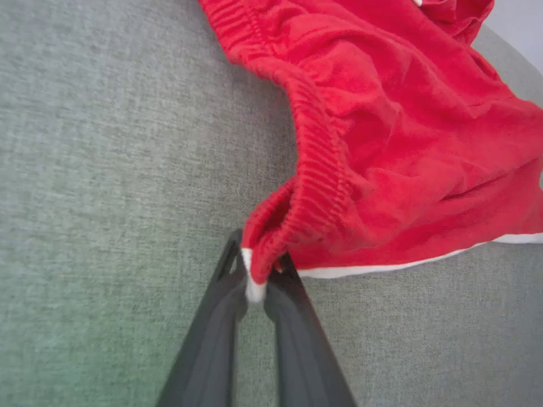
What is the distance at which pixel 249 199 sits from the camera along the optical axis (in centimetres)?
11.8

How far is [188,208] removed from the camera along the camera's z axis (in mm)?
106

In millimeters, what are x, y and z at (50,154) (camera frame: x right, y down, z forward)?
(-73, -16, 88)

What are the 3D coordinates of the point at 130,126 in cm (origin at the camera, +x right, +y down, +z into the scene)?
(-5.2, -2.8, 10.1)

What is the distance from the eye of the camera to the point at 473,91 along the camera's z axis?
0.199 meters

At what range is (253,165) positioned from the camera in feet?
0.398

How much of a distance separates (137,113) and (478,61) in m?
0.255

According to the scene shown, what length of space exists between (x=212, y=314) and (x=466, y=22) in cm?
25.7

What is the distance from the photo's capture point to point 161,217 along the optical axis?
101 mm

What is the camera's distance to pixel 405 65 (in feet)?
0.450

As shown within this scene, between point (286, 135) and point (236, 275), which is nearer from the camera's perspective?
point (236, 275)

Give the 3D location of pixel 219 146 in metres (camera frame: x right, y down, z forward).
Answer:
(-0.022, -0.024, 0.115)

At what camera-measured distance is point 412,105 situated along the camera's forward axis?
154mm

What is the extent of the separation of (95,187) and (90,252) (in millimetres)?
22

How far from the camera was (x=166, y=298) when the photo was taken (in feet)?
0.327

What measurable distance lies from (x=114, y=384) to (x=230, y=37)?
131 mm

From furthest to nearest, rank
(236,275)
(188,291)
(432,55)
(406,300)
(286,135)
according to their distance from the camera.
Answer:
1. (432,55)
2. (406,300)
3. (286,135)
4. (188,291)
5. (236,275)

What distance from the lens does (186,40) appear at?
119mm

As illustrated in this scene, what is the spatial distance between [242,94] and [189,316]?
0.313ft

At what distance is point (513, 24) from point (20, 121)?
74.7 cm

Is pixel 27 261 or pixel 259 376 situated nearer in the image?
pixel 27 261

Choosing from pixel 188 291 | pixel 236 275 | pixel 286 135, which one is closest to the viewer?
pixel 236 275
